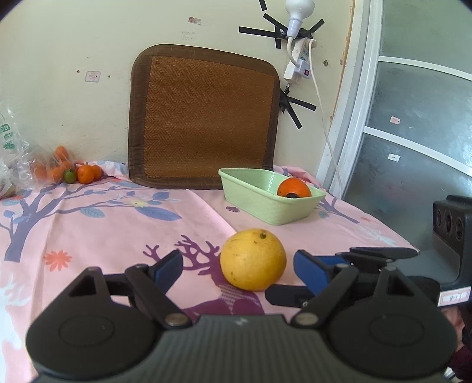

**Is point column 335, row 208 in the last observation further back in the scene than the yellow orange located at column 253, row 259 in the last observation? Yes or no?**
Yes

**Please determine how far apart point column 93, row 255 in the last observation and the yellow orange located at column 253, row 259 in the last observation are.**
Between point column 93, row 255 in the last observation and the yellow orange located at column 253, row 259 in the last observation, the distance is 0.162 meters.

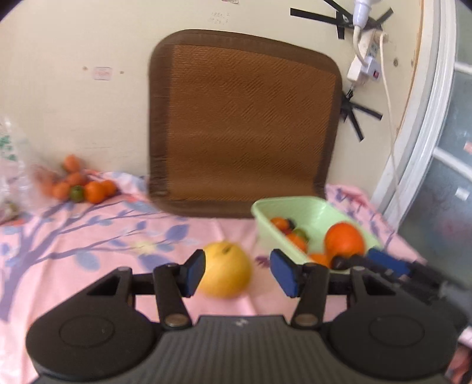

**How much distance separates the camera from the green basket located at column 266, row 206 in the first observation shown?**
The green basket located at column 266, row 206 in the first observation shown lies at roughly 0.346 meters from the camera.

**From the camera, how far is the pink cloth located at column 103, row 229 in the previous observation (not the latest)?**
Seen from the camera, the pink cloth located at column 103, row 229 in the previous observation (not the latest) lies at a depth of 0.228 meters.

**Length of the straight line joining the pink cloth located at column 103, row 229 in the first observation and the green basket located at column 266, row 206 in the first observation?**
The estimated distance from the green basket located at column 266, row 206 in the first observation to the pink cloth located at column 103, row 229 in the first observation is 0.238 meters.

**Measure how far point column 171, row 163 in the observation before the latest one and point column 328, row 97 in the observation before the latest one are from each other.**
A straight line from point column 171, row 163 in the observation before the latest one to point column 328, row 97 in the observation before the latest one would be 0.576 meters long.

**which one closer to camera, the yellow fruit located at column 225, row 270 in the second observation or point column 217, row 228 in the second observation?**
Between the yellow fruit located at column 225, row 270 in the second observation and point column 217, row 228 in the second observation, the one more in the foreground is the yellow fruit located at column 225, row 270 in the second observation.

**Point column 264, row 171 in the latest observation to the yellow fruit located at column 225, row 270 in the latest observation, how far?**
The distance separating point column 264, row 171 in the latest observation and the yellow fruit located at column 225, row 270 in the latest observation is roughly 0.285 meters.

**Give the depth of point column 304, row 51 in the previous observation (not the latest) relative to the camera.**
Point column 304, row 51 in the previous observation (not the latest) sits 0.495 meters from the camera.

